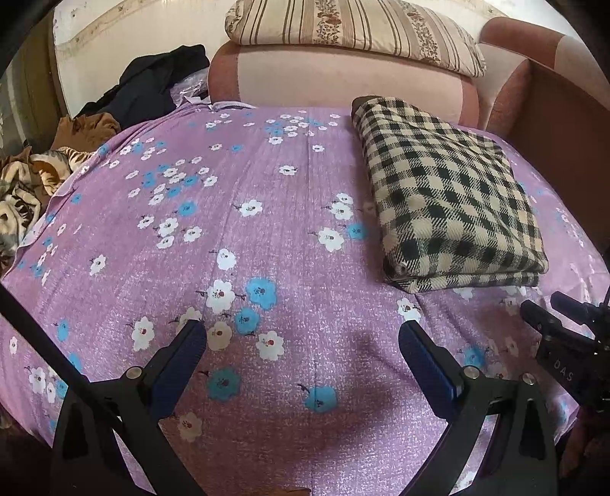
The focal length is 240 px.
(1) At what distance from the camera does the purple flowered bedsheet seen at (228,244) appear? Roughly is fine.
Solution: Roughly 20 cm
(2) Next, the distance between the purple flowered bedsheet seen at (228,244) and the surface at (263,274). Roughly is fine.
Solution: Roughly 5 cm
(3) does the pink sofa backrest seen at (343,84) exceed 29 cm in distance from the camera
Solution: Yes
